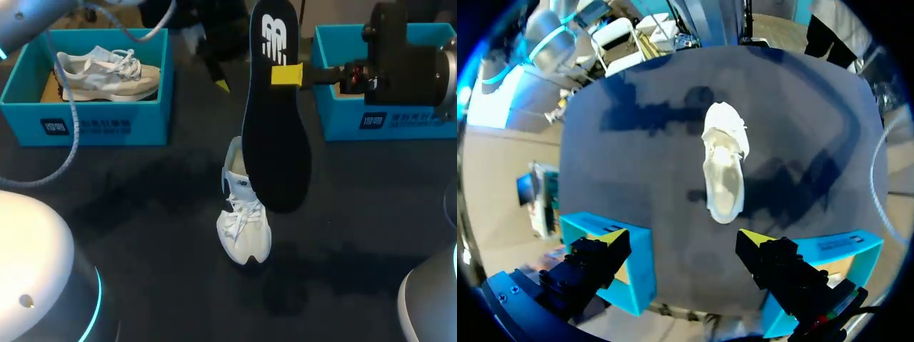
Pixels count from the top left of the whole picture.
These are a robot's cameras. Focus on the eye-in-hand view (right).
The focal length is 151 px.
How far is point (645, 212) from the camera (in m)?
0.459
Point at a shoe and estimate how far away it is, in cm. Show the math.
Pixel: (722, 171)
Edges: (702, 164), (741, 162)
Apparent size = √((741 − 702)² + (164 − 162)²) = 39 px
Real size ≈ 7.5 cm
Depth = focal length × real size / apparent size = 151 × 7.5 / 39 = 29.0 cm
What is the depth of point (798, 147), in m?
0.320
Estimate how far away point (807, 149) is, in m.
0.310
